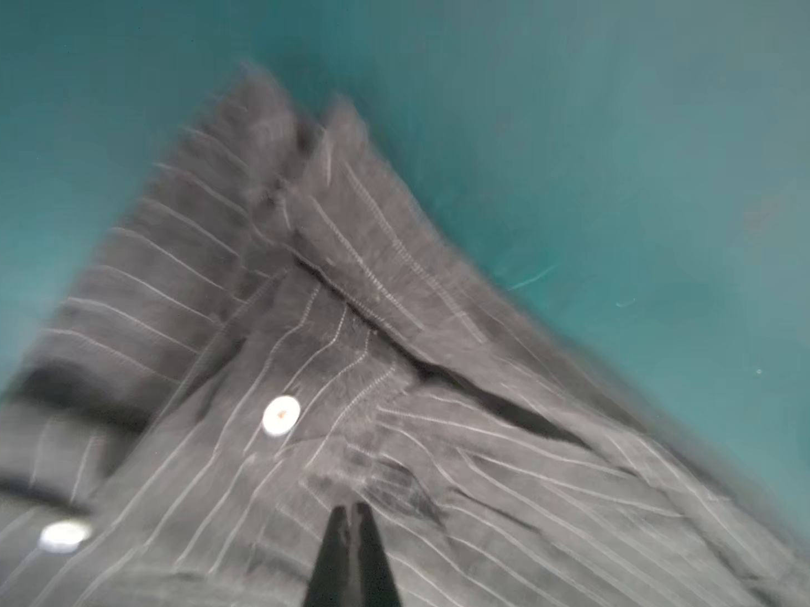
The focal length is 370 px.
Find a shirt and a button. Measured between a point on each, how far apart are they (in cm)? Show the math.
Shirt: at (120, 534), depth ~ 12.7 cm
Button: at (283, 410), depth ~ 12.6 cm
Difference across the image ~ 6.9 cm
Depth difference = 12.7 - 12.6 = 0.1 cm
Total distance = sqrt(difference across the image**2 + depth difference**2) = sqrt(6.9**2 + 0.1**2) = 6.9 cm
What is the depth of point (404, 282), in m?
0.127
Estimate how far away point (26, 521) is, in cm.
12.5
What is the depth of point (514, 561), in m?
0.175
